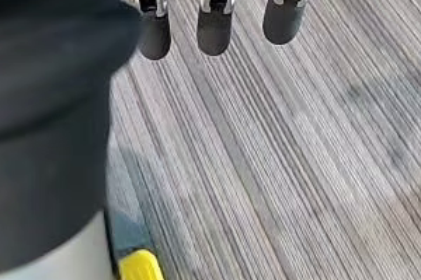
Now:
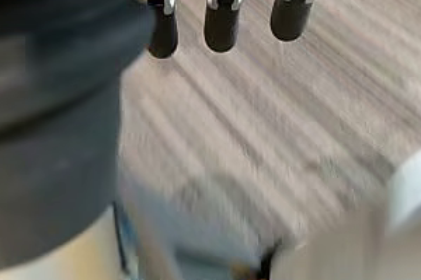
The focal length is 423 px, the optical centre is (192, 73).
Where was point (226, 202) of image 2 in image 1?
[136, 173]
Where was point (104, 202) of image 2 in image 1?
on the gripper
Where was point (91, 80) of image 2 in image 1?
on the gripper
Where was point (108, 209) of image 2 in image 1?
on the gripper
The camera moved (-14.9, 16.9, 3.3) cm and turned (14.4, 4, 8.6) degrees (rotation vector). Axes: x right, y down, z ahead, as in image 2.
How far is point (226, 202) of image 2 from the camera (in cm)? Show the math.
Match in image 1: (136, 173)
Lens distortion: small
Corrected for the turn = (136, 173) rotated by (-14.4, -4, -8.6) degrees = (124, 308)
Parallax in y = 308 − 202 = 106 px
Pixels from centre = 308 − 73 = 235 px
Depth = (focal length × move down − pixels from centre × move ahead) / parallax = (423 × 16.9 − 235 × 3.3) / 106 = (7148.7 − 775.5) / 106 = 6373.2 / 106 = 60.1 cm
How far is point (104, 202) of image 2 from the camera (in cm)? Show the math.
Match in image 1: it moves with the camera, so can't triangulate
Estimated depth ≈ 7.2 cm
